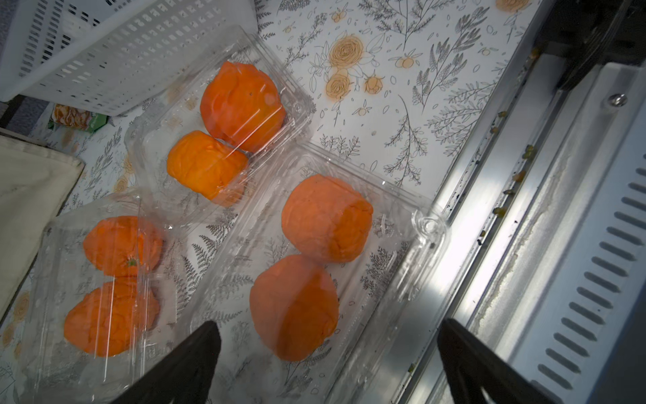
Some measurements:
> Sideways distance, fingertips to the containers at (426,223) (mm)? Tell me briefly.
Looks like 83 millimetres to the right.
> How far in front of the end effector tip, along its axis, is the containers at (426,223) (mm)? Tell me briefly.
99 millimetres forward.
